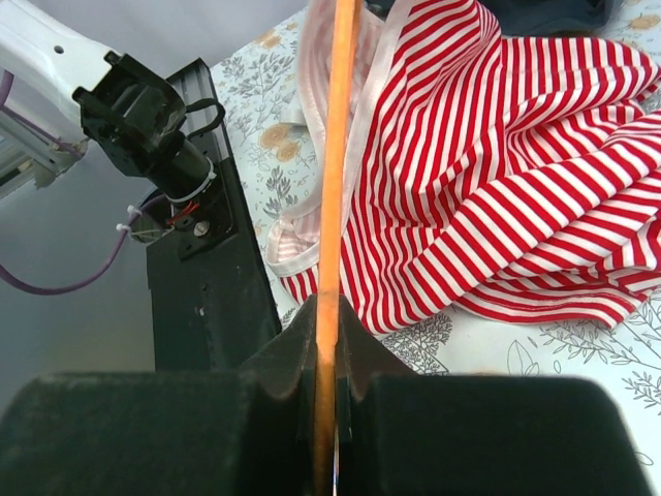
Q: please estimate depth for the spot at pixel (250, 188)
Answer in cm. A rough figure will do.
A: 44 cm.
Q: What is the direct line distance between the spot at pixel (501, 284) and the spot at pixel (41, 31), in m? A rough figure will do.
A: 0.41 m.
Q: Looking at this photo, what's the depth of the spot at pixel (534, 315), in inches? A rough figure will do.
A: 10 in.
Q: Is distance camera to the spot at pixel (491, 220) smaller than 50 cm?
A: Yes.
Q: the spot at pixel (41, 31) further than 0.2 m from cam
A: Yes.
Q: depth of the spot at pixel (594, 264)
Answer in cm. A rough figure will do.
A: 22 cm.
